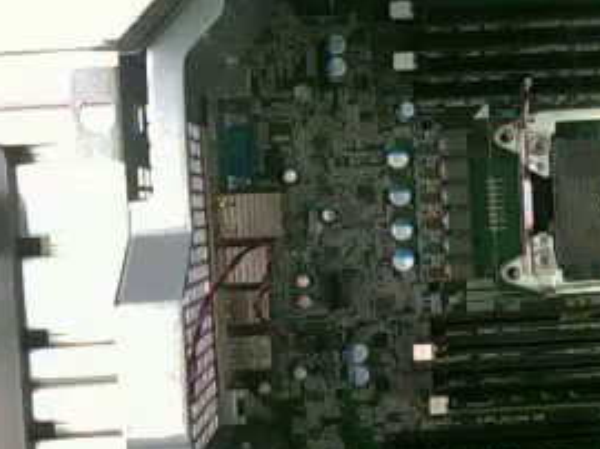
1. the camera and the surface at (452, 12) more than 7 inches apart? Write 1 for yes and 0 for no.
1
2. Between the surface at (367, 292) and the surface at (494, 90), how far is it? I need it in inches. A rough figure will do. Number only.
3
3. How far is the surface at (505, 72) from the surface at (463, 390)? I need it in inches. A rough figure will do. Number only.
4
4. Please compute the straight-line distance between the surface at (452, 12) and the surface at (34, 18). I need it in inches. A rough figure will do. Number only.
4
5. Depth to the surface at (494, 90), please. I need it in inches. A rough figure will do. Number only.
9
